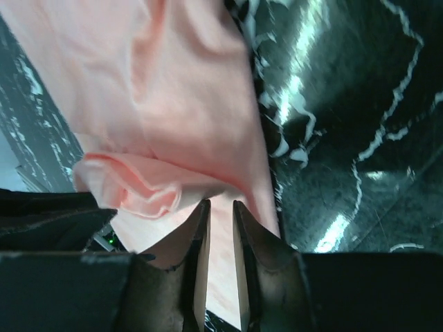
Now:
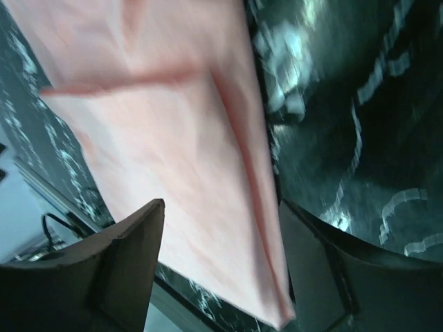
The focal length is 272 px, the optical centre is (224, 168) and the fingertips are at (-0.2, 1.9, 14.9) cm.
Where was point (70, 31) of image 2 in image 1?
[80, 68]
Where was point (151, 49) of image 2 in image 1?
[160, 99]
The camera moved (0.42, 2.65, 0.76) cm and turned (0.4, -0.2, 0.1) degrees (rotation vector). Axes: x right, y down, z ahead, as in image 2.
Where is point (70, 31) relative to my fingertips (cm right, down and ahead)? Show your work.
Match in image 1: (80, 68)
Lens distortion: small
Corrected for the turn = (80, 68) rotated by (-0.4, 0.2, -0.1) degrees = (81, 71)
Parallax in y = 71 - 31 = 40 px
Pixels from centre = 71 - 168 = -97 px
Depth = (focal length × move down - pixels from centre × move ahead) / parallax = (272 × 2.65 - (-97) × 0.76) / 40 = (720.8 - (-73.72)) / 40 = 794.52 / 40 = 19.9 cm
Right of the camera ≈ -11.4 cm
Down from the camera ≈ -10.2 cm
From the fingertips = (right, down, depth) - fingertips = (-11.4, -10.2, 19.9) - (-0.2, 1.9, 14.9) = (-11.2, -12.1, 5.0) cm
Would the fingertips close on that exact spot? no
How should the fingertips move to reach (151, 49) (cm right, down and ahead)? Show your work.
Match in image 1: (160, 99)
Lens distortion: small
Corrected for the turn = (160, 99) rotated by (-0.4, 0.2, -0.1) degrees = (161, 101)
Parallax in y = 101 - 49 = 52 px
Pixels from centre = 101 - 168 = -67 px
Depth = (focal length × move down - pixels from centre × move ahead) / parallax = (272 × 2.65 - (-67) × 0.76) / 52 = (720.8 - (-50.92)) / 52 = 771.72 / 52 = 14.8 cm
Right of the camera = (x - centre x) × depth / focal length = (151 - 224) × 14.8 / 272 = -4.0 cm
Down from the camera = (y - centre y) × depth / focal length = (49 - 168) × 14.8 / 272 = -6.5 cm
From the fingertips = (right, down, depth) - fingertips = (-4.0, -6.5, 14.8) - (-0.2, 1.9, 14.9) = (-3.8, -8.4, -0.1) cm
Would the fingertips close on that exact spot? no
